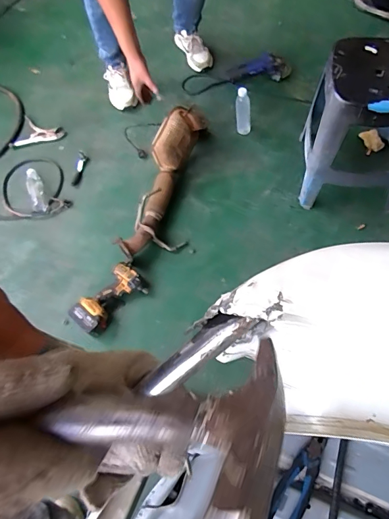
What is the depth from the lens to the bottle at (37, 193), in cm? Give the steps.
Opposite edges: (29, 168), (42, 213)
Real size parallel to the image plane ≈ 18.5 cm
Size in pixels = √((42 − 29)² + (213 − 168)²) = 47 px
Focal length ≈ 390 px
Depth = focal length × real size ÷ size in pixels = 390 × 18.5 ÷ 47 = 153.5 cm
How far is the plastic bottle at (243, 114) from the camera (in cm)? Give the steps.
Opposite edges: (242, 86), (244, 135)
Real size parallel to the image plane ≈ 20.1 cm
Size in pixels = √((244 − 242)² + (135 − 86)²) = 49 px
Depth = focal length × real size ÷ size in pixels = 390 × 20.1 ÷ 49 = 160.0 cm
